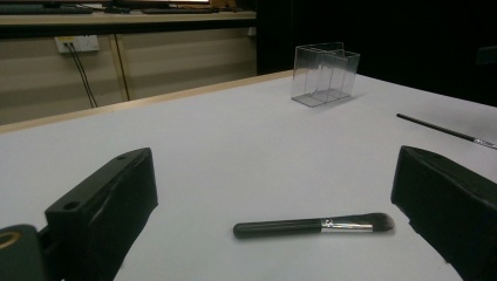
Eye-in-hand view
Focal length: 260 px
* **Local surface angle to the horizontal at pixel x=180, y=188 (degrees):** 0 deg
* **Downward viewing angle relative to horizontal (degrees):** 30 deg
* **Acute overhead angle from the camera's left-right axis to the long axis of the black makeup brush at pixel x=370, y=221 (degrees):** 4 deg
